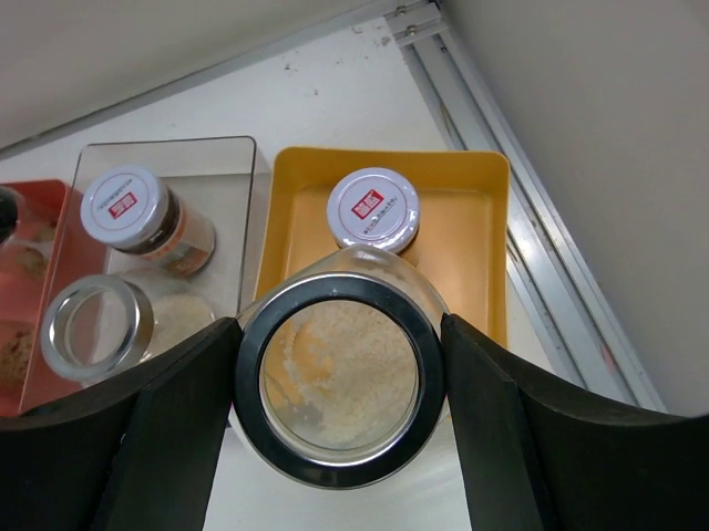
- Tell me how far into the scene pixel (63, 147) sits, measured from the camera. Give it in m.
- Around 0.451 m.
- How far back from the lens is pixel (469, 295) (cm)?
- Estimated at 35.3 cm.
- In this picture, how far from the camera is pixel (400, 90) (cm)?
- It's 41.8 cm away.
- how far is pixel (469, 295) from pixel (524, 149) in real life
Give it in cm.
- They're about 16.1 cm apart.
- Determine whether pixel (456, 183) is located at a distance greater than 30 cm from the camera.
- yep
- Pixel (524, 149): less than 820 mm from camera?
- yep
